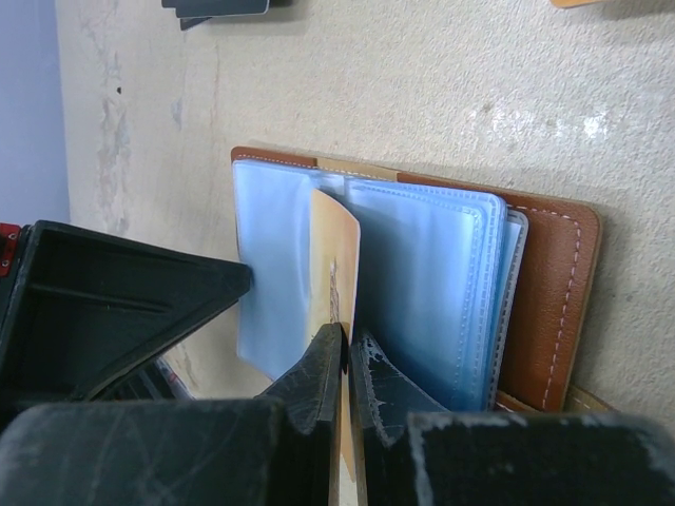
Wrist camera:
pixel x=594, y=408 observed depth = 10.2 centimetres
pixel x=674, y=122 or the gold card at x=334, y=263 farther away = The gold card at x=334, y=263
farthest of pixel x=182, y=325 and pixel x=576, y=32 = Pixel x=182, y=325
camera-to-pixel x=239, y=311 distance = 21.6 centimetres
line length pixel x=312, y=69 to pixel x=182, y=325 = 11.1 centimetres
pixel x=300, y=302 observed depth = 18.3 centimetres
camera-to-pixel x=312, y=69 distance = 16.9 centimetres
